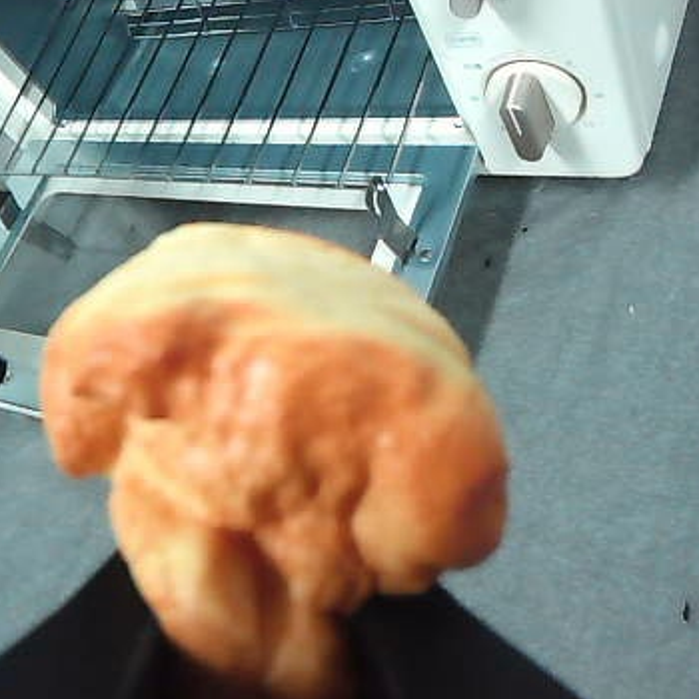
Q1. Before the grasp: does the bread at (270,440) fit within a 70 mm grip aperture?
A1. yes

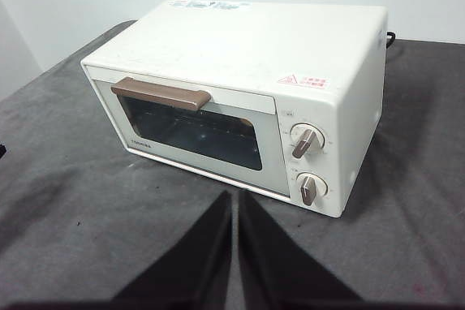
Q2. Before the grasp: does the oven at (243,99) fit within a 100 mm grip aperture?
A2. no

